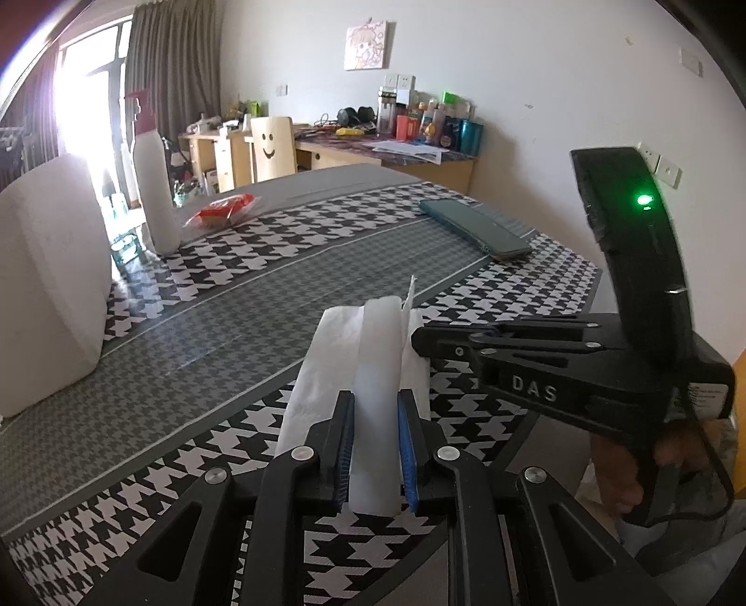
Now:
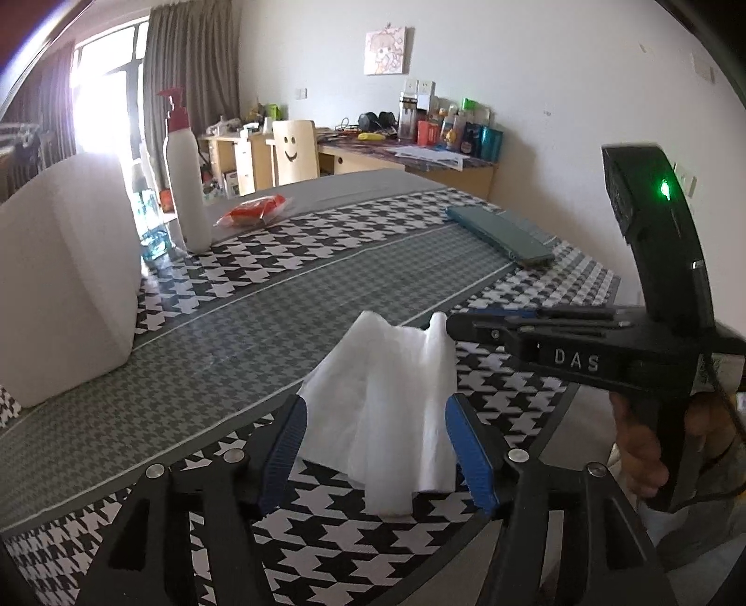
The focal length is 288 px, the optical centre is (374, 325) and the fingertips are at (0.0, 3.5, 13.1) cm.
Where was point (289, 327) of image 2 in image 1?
[248, 331]
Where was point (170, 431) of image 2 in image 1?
[134, 439]
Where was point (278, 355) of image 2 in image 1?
[236, 360]
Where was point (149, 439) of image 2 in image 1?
[115, 447]
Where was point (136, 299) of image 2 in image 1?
[105, 305]
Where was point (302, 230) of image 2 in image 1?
[270, 229]
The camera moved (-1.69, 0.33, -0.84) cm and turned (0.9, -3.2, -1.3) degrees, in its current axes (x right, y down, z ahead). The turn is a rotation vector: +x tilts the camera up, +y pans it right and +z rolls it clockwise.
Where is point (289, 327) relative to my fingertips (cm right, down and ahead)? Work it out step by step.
Match in image 1: (248, 331)
Lens distortion: too large to triangulate
Estimated depth ≈ 20.6 cm
Right of the camera ≈ -6.3 cm
Down from the camera ≈ 0.2 cm
From the fingertips = (right, down, depth) - fingertips = (-6.3, 0.2, 20.6) - (0.0, 3.5, 13.1) = (-6.3, -3.3, 7.5) cm
Would the fingertips close on that exact spot? no
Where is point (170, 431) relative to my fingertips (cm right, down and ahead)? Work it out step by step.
Match in image 1: (134, 439)
Lens distortion: too large to triangulate
Estimated depth ≈ 13.4 cm
Right of the camera ≈ -12.5 cm
Down from the camera ≈ 6.5 cm
From the fingertips = (right, down, depth) - fingertips = (-12.5, 6.5, 13.4) - (0.0, 3.5, 13.1) = (-12.5, 3.0, 0.3) cm
Would the fingertips close on that exact spot? no
